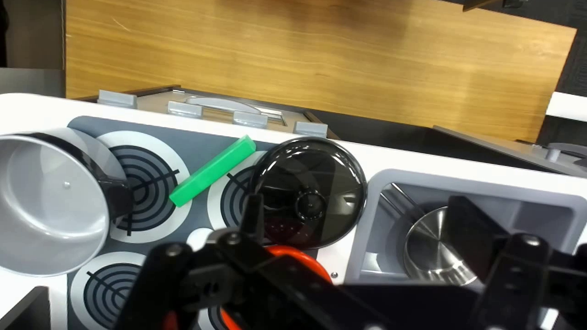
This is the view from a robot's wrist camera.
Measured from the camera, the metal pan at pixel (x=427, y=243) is 44.2 cm away.
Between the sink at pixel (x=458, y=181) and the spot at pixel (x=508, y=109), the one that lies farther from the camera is the spot at pixel (x=508, y=109).
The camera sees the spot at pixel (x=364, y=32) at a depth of 80.7 cm.
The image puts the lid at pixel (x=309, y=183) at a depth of 33.7 cm.
